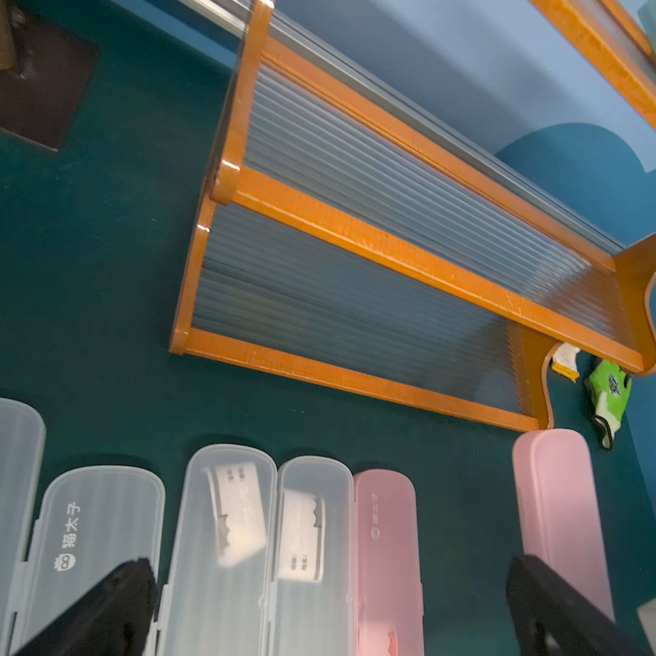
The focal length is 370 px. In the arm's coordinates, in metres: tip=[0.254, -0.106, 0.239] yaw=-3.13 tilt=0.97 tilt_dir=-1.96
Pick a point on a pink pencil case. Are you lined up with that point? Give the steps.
Pink pencil case: at (384, 493)
Spot straight below the gripper: (190, 527)
Offset right in the picture: about 0.175 m
Offset up in the picture: about 0.025 m
Picture right, in the arm's axes = (cos(yaw), sin(yaw)) = (cos(-3.13), sin(-3.13)) = (-1.000, -0.012)
Picture up, in the arm's axes = (-sin(yaw), cos(yaw)) = (0.012, -1.000)
Move = offset right * picture right + offset up * picture up = 0.175 * (-1.000, -0.012) + 0.025 * (0.012, -1.000) = (-0.175, -0.027) m
Target = tip + move = (0.254, -0.106) + (-0.175, -0.027) = (0.079, -0.133) m
Distance to move = sqrt((-0.175)^2 + (-0.027)^2) = 0.177 m
Lined up (within 0.02 m)? 0.177 >= 0.02, so no
